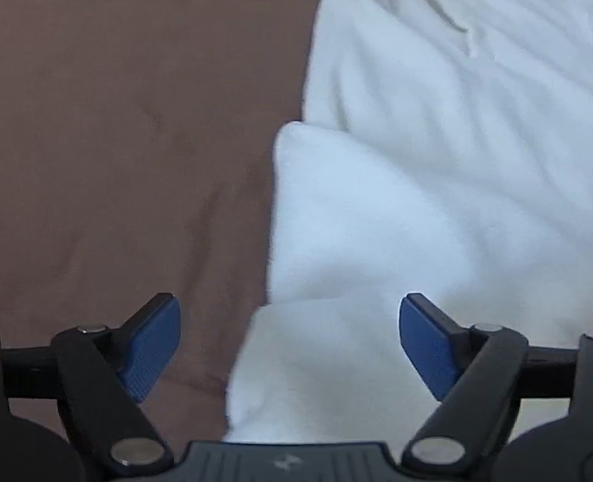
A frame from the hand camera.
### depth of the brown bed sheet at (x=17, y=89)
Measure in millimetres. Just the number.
261

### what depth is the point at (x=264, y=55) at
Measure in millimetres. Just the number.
304

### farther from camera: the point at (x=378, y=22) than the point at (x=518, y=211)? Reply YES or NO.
YES

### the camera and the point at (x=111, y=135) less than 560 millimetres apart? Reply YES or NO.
YES

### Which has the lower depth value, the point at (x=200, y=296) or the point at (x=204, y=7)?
point at (x=200, y=296)

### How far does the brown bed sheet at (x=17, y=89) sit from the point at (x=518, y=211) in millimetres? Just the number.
300

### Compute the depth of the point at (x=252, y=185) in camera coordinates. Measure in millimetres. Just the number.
256

